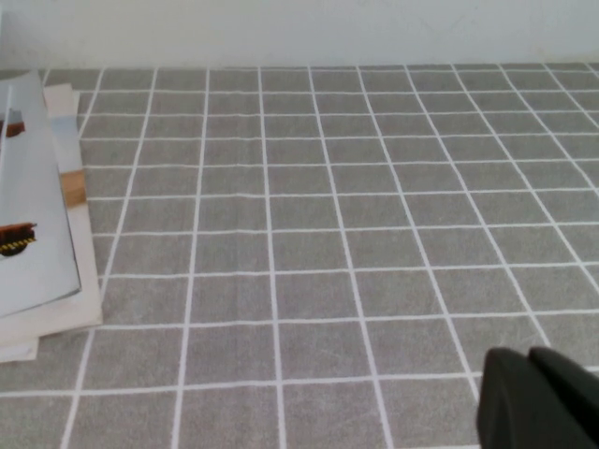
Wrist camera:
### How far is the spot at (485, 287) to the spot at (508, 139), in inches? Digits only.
6.1

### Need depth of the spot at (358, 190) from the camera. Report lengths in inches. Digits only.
14.3

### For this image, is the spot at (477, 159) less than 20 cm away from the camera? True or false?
false

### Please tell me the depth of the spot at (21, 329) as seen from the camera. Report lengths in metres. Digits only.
0.268

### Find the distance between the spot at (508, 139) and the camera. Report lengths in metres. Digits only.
0.412

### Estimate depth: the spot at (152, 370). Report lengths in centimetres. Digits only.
25.7

